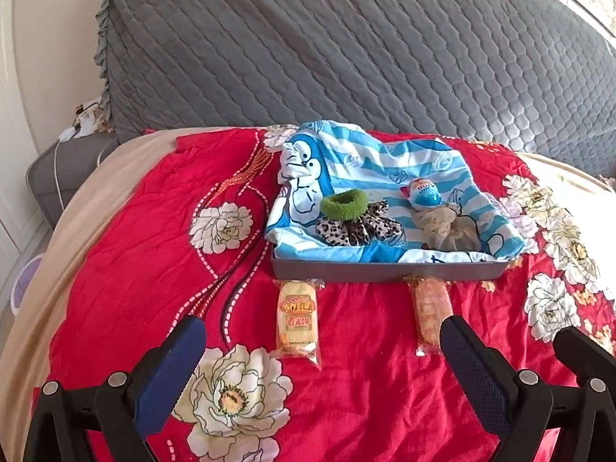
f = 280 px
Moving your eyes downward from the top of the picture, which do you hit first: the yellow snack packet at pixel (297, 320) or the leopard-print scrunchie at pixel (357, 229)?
The leopard-print scrunchie.
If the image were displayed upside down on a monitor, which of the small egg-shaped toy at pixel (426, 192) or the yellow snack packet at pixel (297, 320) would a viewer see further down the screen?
The small egg-shaped toy.
